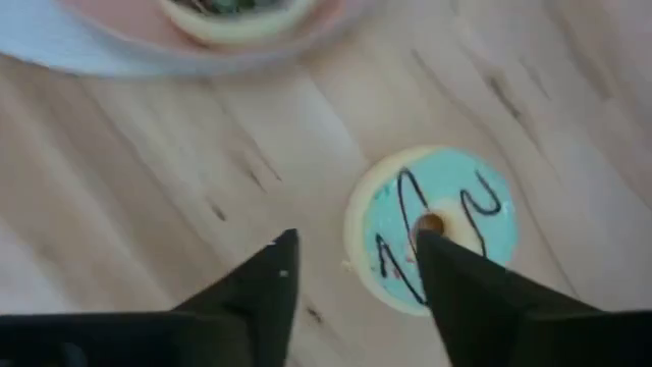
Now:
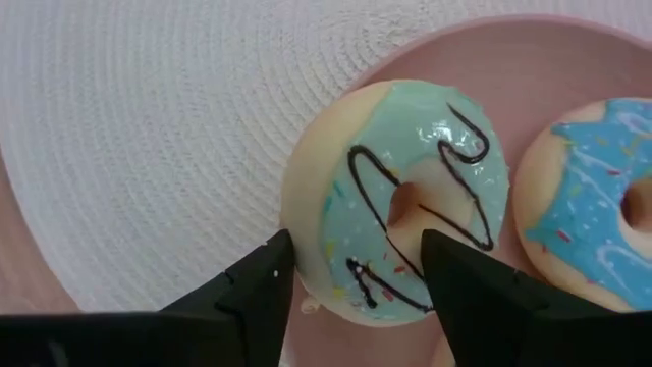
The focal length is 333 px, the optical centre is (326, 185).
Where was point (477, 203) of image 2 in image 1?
moved
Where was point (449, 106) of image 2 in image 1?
moved
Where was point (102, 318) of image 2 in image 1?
on the gripper
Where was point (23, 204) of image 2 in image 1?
out of view
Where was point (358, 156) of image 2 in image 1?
moved
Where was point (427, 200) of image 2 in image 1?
moved
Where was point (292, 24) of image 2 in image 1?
out of view
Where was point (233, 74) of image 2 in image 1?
out of view
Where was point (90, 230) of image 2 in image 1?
out of view
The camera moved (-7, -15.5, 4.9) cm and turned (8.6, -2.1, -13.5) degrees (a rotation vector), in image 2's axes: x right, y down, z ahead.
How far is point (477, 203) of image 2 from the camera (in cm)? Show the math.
In image 1: it moved, so can't triangulate
Depth ≈ 10.2 cm
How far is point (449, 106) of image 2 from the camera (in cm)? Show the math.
In image 1: it moved, so can't triangulate
Depth ≈ 9.9 cm
